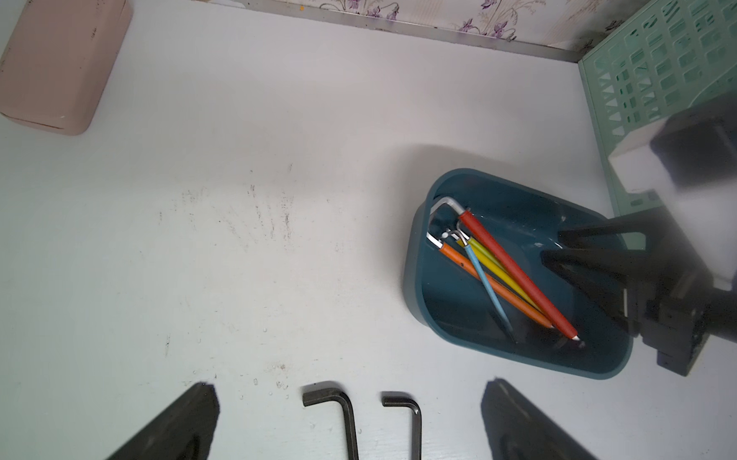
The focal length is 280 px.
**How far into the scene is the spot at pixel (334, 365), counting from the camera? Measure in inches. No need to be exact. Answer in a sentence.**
The spot at pixel (334, 365) lies at roughly 11 inches from the camera.

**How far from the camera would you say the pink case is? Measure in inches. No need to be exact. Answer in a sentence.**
The distance between the lens and the pink case is 10 inches.

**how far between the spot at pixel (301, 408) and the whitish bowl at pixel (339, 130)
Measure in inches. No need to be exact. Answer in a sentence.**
There isn't a whitish bowl in this view.

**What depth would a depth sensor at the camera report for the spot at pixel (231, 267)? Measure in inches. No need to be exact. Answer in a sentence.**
The spot at pixel (231, 267) is at a depth of 11 inches.

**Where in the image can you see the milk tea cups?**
I don't see any milk tea cups in this image.

